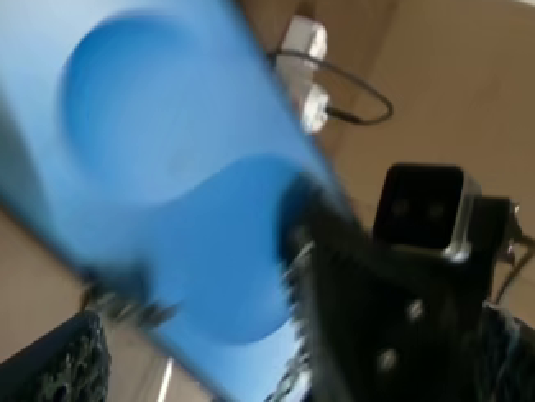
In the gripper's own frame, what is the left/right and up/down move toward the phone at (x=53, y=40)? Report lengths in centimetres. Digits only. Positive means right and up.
[-5.0, 4.5]

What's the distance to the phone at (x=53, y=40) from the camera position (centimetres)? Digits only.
10.9

